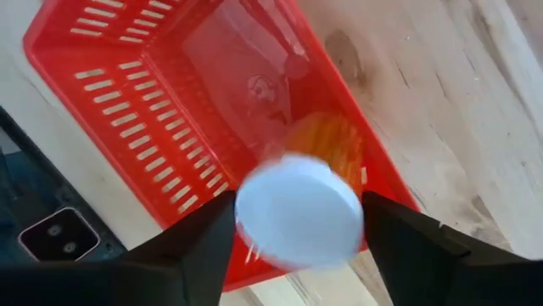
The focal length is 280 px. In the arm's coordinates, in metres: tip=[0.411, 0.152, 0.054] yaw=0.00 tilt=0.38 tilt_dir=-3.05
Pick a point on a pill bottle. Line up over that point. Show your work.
Pill bottle: pixel (299, 211)
Where the gripper would land: (302, 200)
Offset right in the picture ~ 0.003 m
Offset up in the picture ~ 0.004 m
Picture right, in the arm's axes = (cos(yaw), sin(yaw)) = (cos(0.00), sin(0.00)) = (1.000, 0.000)
Picture up, in the arm's axes = (-sin(yaw), cos(yaw)) = (0.000, 1.000)
Move = offset right * picture right + offset up * picture up = 0.003 * (1.000, 0.000) + 0.004 * (0.000, 1.000) = (0.003, 0.004) m
Goal = tip + move = (0.411, 0.152) + (0.003, 0.004) = (0.414, 0.156) m
Length of the move = sqrt(0.003**2 + 0.004**2) = 0.005 m
Lined up to begin with (within 0.02 m)? 0.005 < 0.02, so yes
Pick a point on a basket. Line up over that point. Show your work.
Basket: pixel (153, 127)
Where the gripper would land: (302, 200)
Offset right in the picture ~ -0.094 m
Offset up in the picture ~ 0.013 m
Picture right, in the arm's axes = (cos(yaw), sin(yaw)) = (cos(0.00), sin(0.00)) = (1.000, 0.000)
Picture up, in the arm's axes = (-sin(yaw), cos(yaw)) = (0.000, 1.000)
Move = offset right * picture right + offset up * picture up = -0.094 * (1.000, 0.000) + 0.013 * (0.000, 1.000) = (-0.094, 0.013) m
Goal = tip + move = (0.411, 0.152) + (-0.094, 0.013) = (0.317, 0.165) m
Length of the move = sqrt((-0.094)**2 + 0.013**2) = 0.095 m
Lined up to begin with (within 0.02 m)? 0.095 >= 0.02, so no
